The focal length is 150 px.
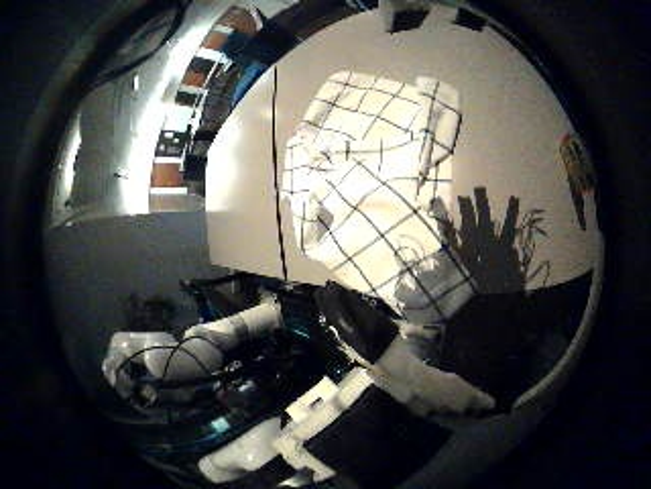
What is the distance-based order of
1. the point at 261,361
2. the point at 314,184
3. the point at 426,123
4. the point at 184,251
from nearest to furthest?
the point at 426,123
the point at 314,184
the point at 261,361
the point at 184,251

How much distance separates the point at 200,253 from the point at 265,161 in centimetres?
193.5

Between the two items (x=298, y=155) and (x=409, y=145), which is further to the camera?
(x=298, y=155)

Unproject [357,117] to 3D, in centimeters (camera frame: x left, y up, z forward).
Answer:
(-6.0, 22.4, 23.2)

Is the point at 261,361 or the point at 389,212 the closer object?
the point at 389,212

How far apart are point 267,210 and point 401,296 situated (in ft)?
1.243

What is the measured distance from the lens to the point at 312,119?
270mm

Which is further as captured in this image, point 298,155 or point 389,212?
point 298,155

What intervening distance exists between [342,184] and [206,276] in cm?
228.3

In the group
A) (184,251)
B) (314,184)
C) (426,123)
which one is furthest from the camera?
(184,251)

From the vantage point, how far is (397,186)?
0.599 feet

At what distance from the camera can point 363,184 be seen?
0.692ft

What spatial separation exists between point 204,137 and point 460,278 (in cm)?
265.0

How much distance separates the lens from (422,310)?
0.179 metres

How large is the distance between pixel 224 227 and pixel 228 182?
0.207 metres

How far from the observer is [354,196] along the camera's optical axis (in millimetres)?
217

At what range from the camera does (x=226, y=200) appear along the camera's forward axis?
24.52 inches

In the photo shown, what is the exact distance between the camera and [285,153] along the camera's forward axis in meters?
0.356

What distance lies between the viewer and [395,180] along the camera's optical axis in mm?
186

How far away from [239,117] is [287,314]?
90.0 cm

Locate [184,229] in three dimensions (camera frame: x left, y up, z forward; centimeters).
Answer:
(168.6, 14.1, 146.9)

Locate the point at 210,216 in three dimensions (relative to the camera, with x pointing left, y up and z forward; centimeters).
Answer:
(70.5, 14.9, 83.1)

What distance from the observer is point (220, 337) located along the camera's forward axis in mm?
347
